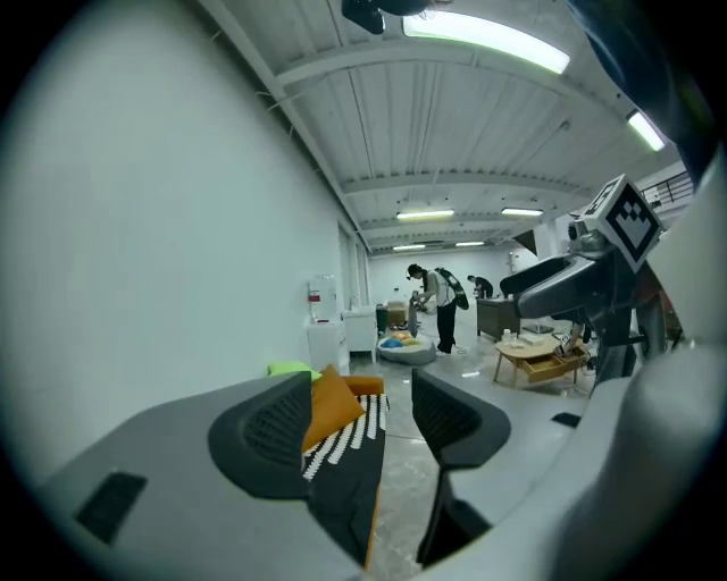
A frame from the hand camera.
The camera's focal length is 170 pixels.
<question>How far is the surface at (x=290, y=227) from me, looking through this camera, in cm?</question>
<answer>149.2 cm.</answer>
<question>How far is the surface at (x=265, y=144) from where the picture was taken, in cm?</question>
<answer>105.3 cm.</answer>
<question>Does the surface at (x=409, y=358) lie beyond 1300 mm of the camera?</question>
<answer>Yes.</answer>
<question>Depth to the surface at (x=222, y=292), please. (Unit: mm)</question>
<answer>753 mm.</answer>
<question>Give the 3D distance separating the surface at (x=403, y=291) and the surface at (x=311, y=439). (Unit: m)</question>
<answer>3.869 m.</answer>
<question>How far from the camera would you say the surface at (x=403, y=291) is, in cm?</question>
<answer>428.3 cm.</answer>
